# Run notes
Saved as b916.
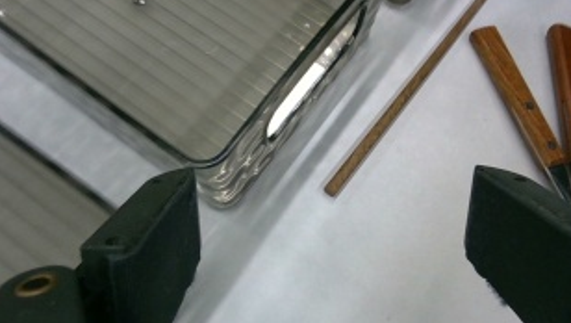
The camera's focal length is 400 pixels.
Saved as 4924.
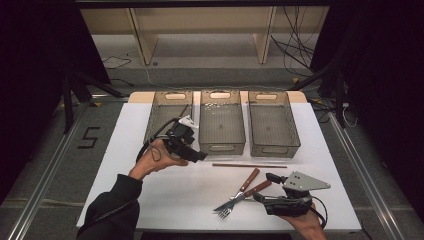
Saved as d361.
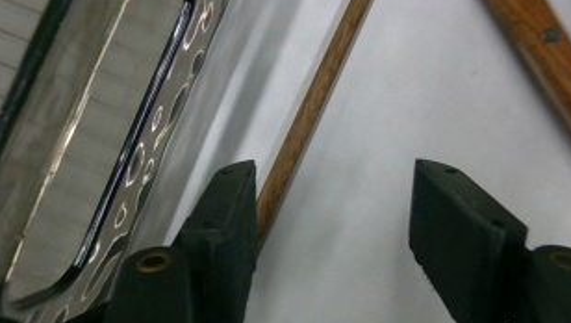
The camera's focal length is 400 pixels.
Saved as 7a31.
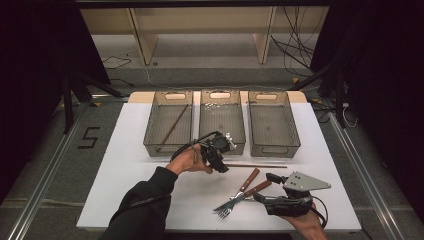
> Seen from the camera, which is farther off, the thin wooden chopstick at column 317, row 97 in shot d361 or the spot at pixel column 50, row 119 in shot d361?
The thin wooden chopstick at column 317, row 97 in shot d361.
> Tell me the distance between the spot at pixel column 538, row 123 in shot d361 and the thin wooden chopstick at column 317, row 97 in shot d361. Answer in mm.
About 79mm.
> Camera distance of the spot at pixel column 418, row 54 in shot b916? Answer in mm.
About 255mm.
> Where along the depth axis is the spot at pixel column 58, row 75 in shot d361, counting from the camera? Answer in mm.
About 66mm.
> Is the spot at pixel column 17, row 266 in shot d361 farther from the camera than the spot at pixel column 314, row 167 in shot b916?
Nope.
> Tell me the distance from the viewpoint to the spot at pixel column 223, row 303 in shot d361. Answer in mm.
About 73mm.
